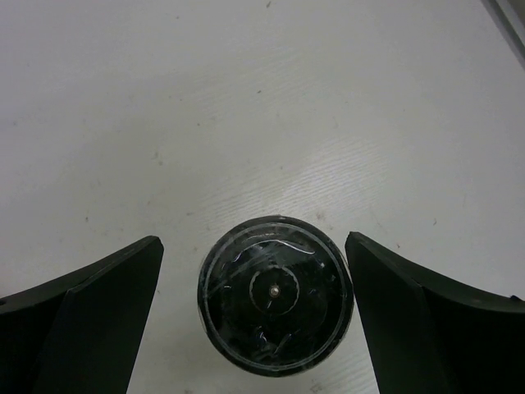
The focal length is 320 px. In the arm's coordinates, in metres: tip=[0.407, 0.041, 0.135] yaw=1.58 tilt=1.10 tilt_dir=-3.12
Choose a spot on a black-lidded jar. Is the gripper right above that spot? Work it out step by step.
Black-lidded jar: pixel (276, 295)
Where the gripper would land: (253, 241)
Gap right in the image ≈ 0.010 m
Gap up in the image ≈ -0.023 m
Image right, in the arm's axes = (cos(yaw), sin(yaw)) = (cos(1.58), sin(1.58)) = (-0.009, 1.000)
Image up, in the arm's axes = (-sin(yaw), cos(yaw)) = (-1.000, -0.009)
Move = gap right × image right + gap up × image up = 0.010 × (-0.009, 1.000) + (-0.023) × (-1.000, -0.009) = (0.023, 0.010) m
New position = tip + move = (0.407, 0.041) + (0.023, 0.010) = (0.430, 0.051) m
Distance to move = √(0.023² + 0.010²) = 0.025 m
Lined up (within 0.02 m)? 0.025 ≥ 0.02, so no
